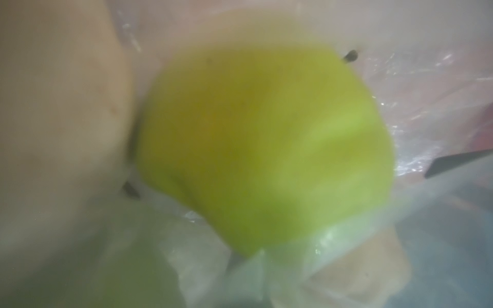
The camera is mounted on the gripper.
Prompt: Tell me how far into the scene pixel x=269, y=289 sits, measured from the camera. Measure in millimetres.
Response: 107 millimetres

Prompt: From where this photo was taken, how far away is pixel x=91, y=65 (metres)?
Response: 0.058 metres

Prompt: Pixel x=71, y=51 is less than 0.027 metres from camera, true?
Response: No

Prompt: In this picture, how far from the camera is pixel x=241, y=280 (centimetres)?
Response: 6.7 centimetres

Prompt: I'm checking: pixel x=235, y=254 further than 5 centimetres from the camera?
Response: Yes

